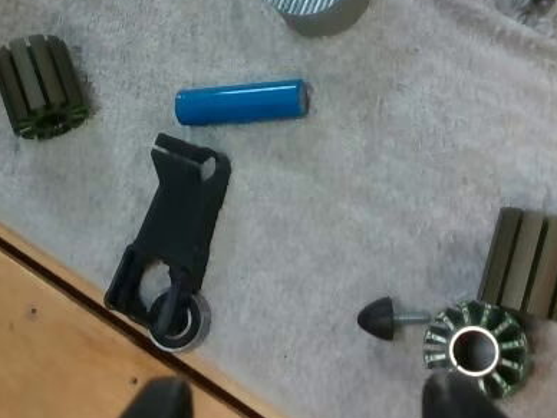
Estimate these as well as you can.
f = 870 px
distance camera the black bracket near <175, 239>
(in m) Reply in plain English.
The distance from the camera to the black bracket near <175, 239> is 0.421 m.

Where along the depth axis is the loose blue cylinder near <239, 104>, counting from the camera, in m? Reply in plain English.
The z-distance from the camera to the loose blue cylinder near <239, 104> is 0.420 m.

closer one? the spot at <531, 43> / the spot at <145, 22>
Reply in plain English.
In this photo, of the spot at <531, 43> and the spot at <145, 22>, the one closer to the camera is the spot at <531, 43>.

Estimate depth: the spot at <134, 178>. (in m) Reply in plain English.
Relative to the camera, the spot at <134, 178> sits at a depth of 0.449 m.

